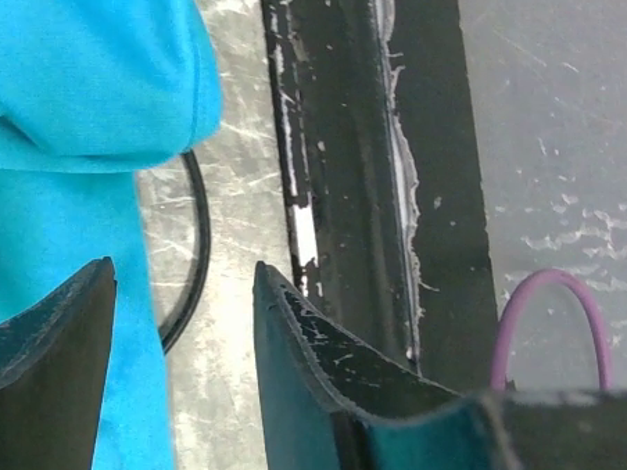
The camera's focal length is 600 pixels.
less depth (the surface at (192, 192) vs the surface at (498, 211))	The surface at (192, 192).
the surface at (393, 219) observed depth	34.0 cm.
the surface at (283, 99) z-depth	31.3 cm.
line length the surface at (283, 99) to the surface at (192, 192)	7.0 cm.
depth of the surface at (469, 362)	36.1 cm.
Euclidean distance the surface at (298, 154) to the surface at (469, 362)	15.4 cm.
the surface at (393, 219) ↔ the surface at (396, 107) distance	6.2 cm.
